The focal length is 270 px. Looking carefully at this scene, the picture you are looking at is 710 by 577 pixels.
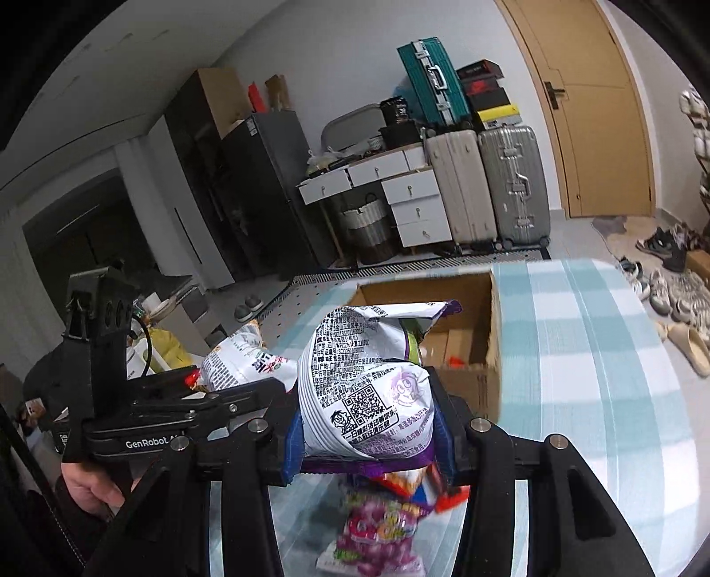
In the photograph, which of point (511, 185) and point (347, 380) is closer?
point (347, 380)

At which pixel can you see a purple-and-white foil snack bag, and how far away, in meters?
(363,391), 0.090 meters

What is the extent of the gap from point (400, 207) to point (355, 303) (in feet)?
5.66

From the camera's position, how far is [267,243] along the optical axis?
2571 mm

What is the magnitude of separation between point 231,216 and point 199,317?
1.42 metres

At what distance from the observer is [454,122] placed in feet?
4.73

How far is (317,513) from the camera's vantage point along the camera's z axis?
23.8 centimetres

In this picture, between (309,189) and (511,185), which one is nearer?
(511,185)

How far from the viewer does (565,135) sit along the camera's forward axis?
147.4cm

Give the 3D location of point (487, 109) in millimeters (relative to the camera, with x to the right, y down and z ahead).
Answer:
(804, -1327, 1349)

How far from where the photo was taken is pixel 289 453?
0.07 metres

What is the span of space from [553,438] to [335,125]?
2.67 m

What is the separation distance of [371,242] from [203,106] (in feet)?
7.79

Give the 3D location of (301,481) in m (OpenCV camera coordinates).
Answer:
(-0.081, 0.215, 0.280)

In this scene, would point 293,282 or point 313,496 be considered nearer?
point 313,496

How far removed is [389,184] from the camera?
184.5 centimetres

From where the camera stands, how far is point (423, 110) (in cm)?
146.6

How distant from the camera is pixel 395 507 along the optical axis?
0.19 m
